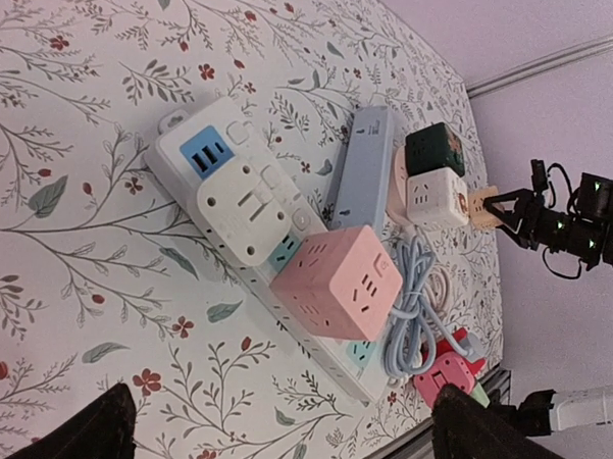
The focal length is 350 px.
<question>With pixel rows counted downward from the top edge, which has the smaller row number, the white adapter or the pink cube at column 340, row 292?</question>
<answer>the white adapter</answer>
<question>If I put my fingers on the right side of the pink cube at column 340, row 292, from the camera's view, are they between the pink cube at column 340, row 292 and the white adapter?</question>
<answer>no</answer>
<question>If the pink cube at column 340, row 292 and the white adapter traded places, would the pink cube at column 340, row 292 end up to the left or right of the white adapter?</question>
<answer>left</answer>
